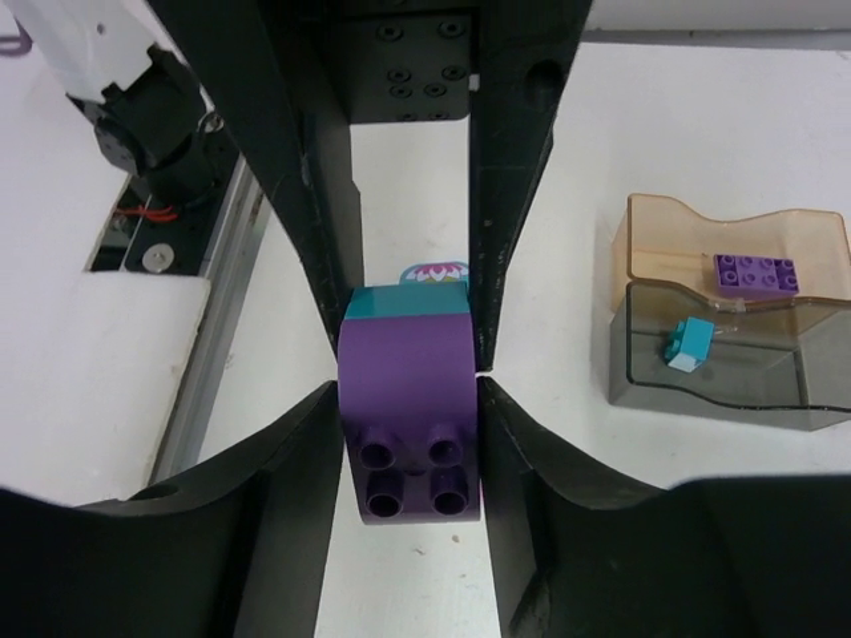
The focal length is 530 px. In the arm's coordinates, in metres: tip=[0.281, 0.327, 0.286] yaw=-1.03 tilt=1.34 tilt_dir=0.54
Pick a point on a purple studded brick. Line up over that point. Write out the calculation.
Purple studded brick: at (406, 368)
Going straight down, the gripper lands at: (409, 390)
Error right in the picture ≈ 0.000 m
Error up in the picture ≈ -0.006 m (measured parallel to the ground, though from here the point appears above the landing spot)
Picture right, in the arm's axes = (cos(yaw), sin(yaw)) = (cos(-1.03), sin(-1.03)) = (0.515, -0.857)
Picture up, in the arm's axes = (-sin(yaw), cos(yaw)) = (0.857, 0.515)
Move = error right × picture right + error up × picture up = 0.000 × (0.515, -0.857) + (-0.006) × (0.857, 0.515) = (-0.005, -0.003) m
Target = tip + move = (0.281, 0.327) + (-0.005, -0.003) = (0.276, 0.324) m
Length of the move = √((-0.005)² + (-0.003)²) = 0.006 m
Lined up already (within 0.02 m)? 0.006 < 0.02, so yes
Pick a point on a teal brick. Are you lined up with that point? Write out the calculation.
Teal brick: at (374, 302)
Going straight down, the gripper lands at: (409, 390)
Error right in the picture ≈ -0.008 m
Error up in the picture ≈ 0.015 m
Picture right, in the arm's axes = (cos(yaw), sin(yaw)) = (cos(-1.03), sin(-1.03)) = (0.515, -0.857)
Picture up, in the arm's axes = (-sin(yaw), cos(yaw)) = (0.857, 0.515)
Move = error right × picture right + error up × picture up = -0.008 × (0.515, -0.857) + 0.015 × (0.857, 0.515) = (0.009, 0.015) m
Target = tip + move = (0.281, 0.327) + (0.009, 0.015) = (0.290, 0.342) m
Length of the move = √(0.009² + 0.015²) = 0.017 m
Lined up (within 0.02 m)? 0.017 < 0.02, so yes
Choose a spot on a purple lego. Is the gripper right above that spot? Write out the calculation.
Purple lego: at (749, 278)
Going straight down, the gripper lands at: (409, 390)
Error right in the picture ≈ 0.262 m
Error up in the picture ≈ 0.170 m
Picture right, in the arm's axes = (cos(yaw), sin(yaw)) = (cos(-1.03), sin(-1.03)) = (0.515, -0.857)
Picture up, in the arm's axes = (-sin(yaw), cos(yaw)) = (0.857, 0.515)
Move = error right × picture right + error up × picture up = 0.262 × (0.515, -0.857) + 0.170 × (0.857, 0.515) = (0.281, -0.137) m
Target = tip + move = (0.281, 0.327) + (0.281, -0.137) = (0.562, 0.190) m
Length of the move = √(0.281² + (-0.137)²) = 0.313 m
Lined up (within 0.02 m)? 0.313 ≥ 0.02, so no
